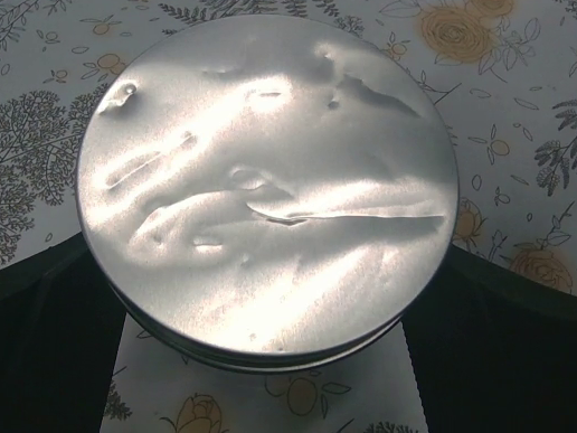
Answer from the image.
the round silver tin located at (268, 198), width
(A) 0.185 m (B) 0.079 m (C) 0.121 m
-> B
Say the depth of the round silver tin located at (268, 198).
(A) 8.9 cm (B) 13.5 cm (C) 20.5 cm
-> A
